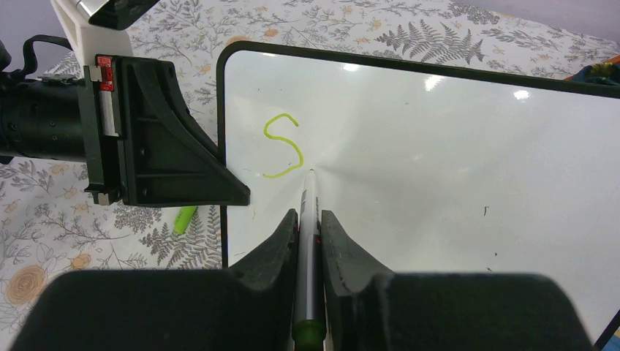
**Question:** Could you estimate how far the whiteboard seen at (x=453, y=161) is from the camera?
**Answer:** 213 mm.

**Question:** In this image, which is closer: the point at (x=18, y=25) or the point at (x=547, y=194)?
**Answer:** The point at (x=547, y=194).

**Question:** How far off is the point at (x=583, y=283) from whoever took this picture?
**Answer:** 237 mm.

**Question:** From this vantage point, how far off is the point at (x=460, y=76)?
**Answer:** 190 mm.

